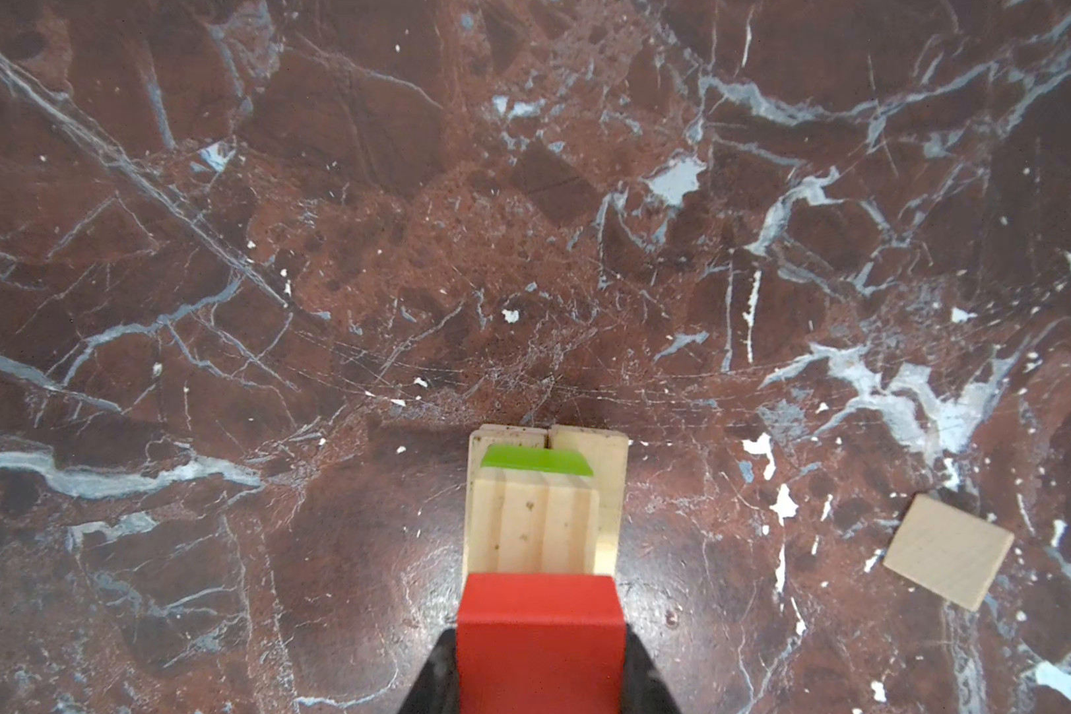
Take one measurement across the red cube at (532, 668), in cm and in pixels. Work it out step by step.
Actual size ≈ 3.0 cm
Edge pixels: (458, 668), (622, 668)
Size in pixels = 622 - 458 = 164 px
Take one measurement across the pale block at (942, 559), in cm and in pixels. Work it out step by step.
Actual size ≈ 2.9 cm
Edge pixels: (928, 589), (966, 513)
Size in pixels = √((966 - 928)² + (589 - 513)²) = 85 px
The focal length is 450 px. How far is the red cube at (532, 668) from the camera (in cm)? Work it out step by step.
Depth = focal length × actual size / size in pixels = 450 × 3.0 / 164 = 8.2 cm
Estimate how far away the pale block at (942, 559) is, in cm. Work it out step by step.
Depth = focal length × actual size / size in pixels = 450 × 2.9 / 85 = 15.4 cm
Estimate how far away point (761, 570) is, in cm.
17.7
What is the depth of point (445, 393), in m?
0.17
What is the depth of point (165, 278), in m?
0.17
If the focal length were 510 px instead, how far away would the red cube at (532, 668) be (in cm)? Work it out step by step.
Depth = focal length × actual size / size in pixels = 510 × 3.0 / 164 = 9.3 cm
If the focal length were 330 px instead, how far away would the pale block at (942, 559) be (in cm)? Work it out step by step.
Depth = focal length × actual size / size in pixels = 330 × 2.9 / 85 = 11.3 cm
